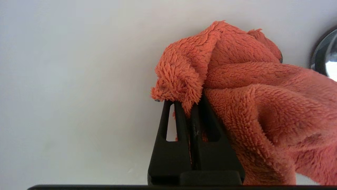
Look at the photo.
- Looking at this photo, what's the depth of the spot at (x=202, y=101)? No need to be exact. Write numbers in words.
- Four inches.
- How far apart are the spot at (x=202, y=101) and the spot at (x=287, y=59) in real space, point to point? No need to be exact. Write numbers in words.
- Four inches.
- How far does the camera sit from the spot at (x=287, y=59)? No need to be exact. Write numbers in words.
- Six inches.
- What's the depth of the spot at (x=213, y=152) in this frame? No need to be exact. Write numbers in words.
- Three inches.
